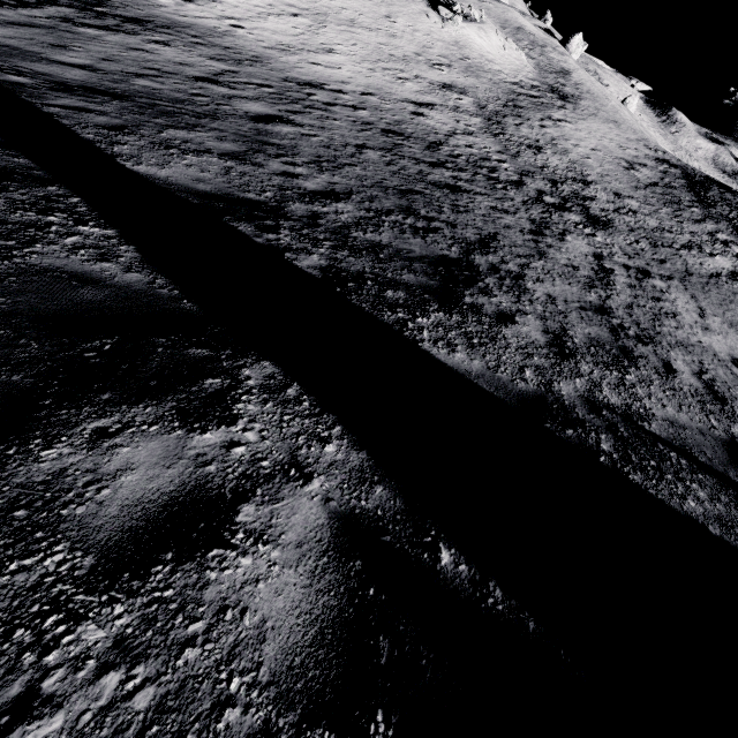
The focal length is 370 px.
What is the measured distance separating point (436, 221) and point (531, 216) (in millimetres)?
6123

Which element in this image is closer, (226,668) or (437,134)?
(226,668)

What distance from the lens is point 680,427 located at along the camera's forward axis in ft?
19.2

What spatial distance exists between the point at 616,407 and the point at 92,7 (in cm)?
2156

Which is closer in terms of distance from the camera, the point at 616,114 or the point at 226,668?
the point at 226,668

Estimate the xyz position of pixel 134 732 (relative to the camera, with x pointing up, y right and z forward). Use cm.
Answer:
(-125, -81, 127)

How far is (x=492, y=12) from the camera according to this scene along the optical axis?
49469 millimetres

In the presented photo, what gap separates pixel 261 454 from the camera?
8.02 feet

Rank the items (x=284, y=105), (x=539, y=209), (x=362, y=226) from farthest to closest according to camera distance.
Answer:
(x=539, y=209) > (x=284, y=105) > (x=362, y=226)

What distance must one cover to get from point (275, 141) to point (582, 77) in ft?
181

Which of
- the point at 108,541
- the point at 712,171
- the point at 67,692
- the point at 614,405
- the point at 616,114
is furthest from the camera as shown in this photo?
the point at 712,171

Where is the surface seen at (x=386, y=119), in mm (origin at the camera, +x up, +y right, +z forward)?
(10725, 768, 15852)

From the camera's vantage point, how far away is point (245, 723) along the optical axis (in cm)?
141

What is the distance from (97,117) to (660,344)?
12984 millimetres

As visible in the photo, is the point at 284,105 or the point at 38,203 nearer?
the point at 38,203

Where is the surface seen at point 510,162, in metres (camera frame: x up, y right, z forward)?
(10.09, 6.88, 17.98)

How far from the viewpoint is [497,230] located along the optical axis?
10.6 metres

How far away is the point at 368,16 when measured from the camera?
25.6 m

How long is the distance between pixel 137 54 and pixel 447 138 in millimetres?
12185

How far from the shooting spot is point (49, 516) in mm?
1668

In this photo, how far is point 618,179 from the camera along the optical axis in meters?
22.8

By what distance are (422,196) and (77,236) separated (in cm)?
886

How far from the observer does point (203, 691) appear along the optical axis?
143 cm
